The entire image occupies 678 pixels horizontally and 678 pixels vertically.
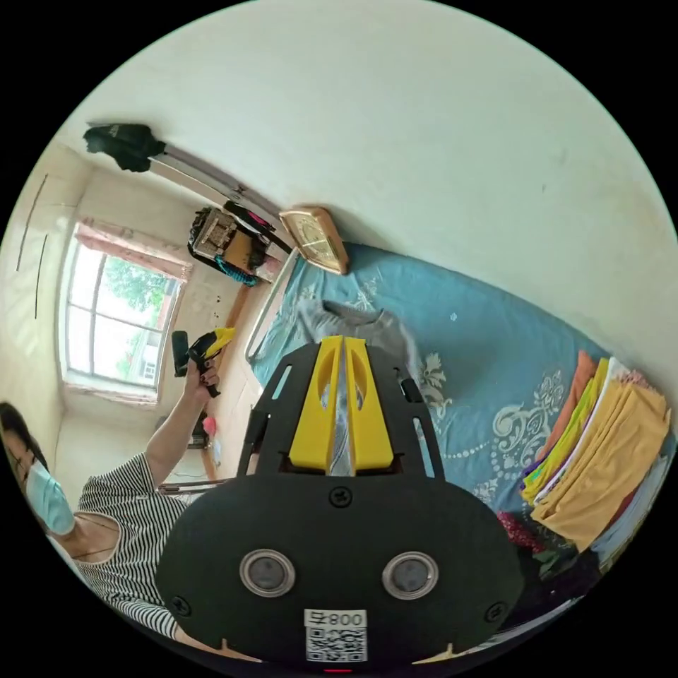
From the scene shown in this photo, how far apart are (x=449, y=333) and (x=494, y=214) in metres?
0.467

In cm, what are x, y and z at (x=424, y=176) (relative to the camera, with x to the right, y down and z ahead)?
(21.4, -42.7, 36.8)

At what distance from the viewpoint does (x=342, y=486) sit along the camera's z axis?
0.048 m

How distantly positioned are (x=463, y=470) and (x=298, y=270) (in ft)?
5.063

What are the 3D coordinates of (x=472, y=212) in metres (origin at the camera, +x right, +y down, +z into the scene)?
(0.349, -0.350, 0.383)

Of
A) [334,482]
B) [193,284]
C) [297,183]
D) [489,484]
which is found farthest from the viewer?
[193,284]

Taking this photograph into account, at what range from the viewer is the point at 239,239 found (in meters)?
2.367

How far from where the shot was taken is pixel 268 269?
274.0cm

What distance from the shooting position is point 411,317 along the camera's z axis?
2.699ft

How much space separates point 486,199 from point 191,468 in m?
5.400

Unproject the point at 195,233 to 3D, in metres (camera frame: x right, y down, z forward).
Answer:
(-1.904, -1.450, 1.923)

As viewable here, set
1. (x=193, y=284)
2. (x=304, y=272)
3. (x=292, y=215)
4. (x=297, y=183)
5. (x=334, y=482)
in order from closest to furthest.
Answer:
(x=334, y=482)
(x=297, y=183)
(x=292, y=215)
(x=304, y=272)
(x=193, y=284)

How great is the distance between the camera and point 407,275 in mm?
874

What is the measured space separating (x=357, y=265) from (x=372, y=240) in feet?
0.574

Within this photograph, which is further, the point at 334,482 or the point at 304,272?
the point at 304,272

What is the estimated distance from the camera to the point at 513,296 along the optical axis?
56.9 centimetres

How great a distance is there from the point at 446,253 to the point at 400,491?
32.75 inches

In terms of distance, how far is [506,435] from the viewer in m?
0.499

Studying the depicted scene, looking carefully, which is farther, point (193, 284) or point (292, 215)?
point (193, 284)

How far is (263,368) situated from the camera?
4.769 ft

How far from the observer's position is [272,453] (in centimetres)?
5.9

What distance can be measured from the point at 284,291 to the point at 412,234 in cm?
107.1

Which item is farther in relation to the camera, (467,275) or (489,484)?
(467,275)
